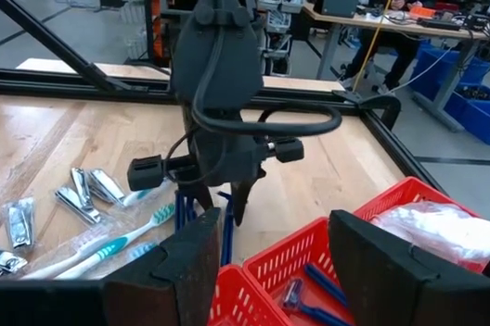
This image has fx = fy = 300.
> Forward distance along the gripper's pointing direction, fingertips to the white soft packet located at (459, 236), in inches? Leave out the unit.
5.2
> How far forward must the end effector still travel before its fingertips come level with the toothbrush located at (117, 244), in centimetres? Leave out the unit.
16.5
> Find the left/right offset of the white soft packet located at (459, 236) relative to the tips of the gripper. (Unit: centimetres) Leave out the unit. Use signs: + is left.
-18.0
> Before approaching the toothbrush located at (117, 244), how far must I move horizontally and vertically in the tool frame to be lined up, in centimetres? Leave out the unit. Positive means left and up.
14.1, -12.6
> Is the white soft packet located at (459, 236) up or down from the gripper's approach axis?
down
